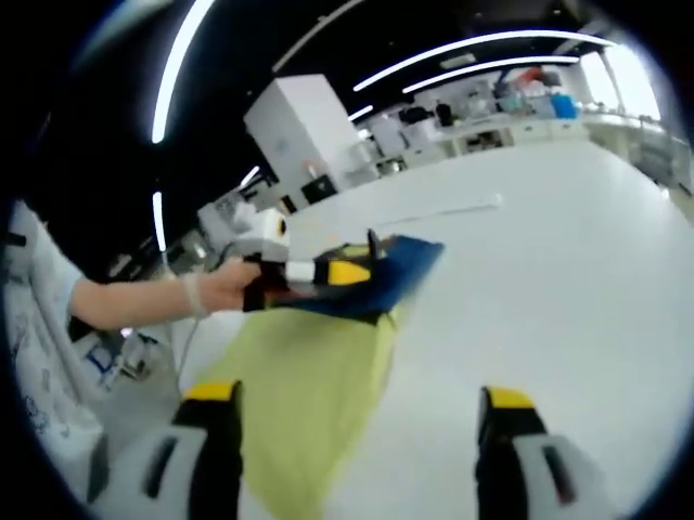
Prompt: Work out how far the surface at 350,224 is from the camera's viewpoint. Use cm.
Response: 65 cm

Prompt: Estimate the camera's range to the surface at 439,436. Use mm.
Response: 129 mm

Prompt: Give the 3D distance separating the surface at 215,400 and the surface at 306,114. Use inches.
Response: 127 in

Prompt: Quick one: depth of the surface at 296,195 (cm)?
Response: 318 cm

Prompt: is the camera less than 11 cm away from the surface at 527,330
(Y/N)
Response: N

